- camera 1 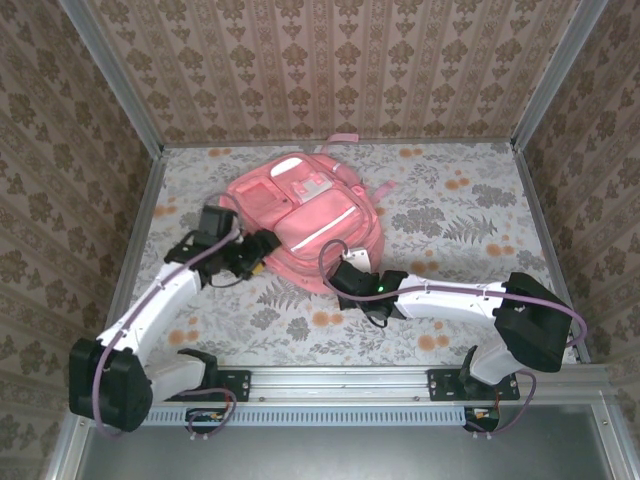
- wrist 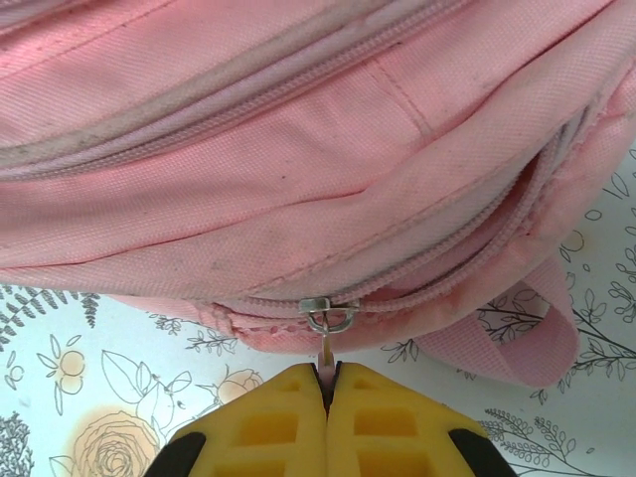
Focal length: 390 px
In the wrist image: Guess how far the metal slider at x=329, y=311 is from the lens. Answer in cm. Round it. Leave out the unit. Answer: 9
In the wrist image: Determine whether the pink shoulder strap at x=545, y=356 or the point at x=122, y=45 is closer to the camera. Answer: point at x=122, y=45
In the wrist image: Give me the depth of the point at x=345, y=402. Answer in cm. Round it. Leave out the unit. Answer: 7
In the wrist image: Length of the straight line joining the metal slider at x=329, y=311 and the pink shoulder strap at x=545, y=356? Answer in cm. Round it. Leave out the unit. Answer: 10
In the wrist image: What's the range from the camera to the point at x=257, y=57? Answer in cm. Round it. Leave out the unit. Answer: 7
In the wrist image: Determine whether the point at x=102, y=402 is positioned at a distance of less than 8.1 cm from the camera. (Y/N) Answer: N.
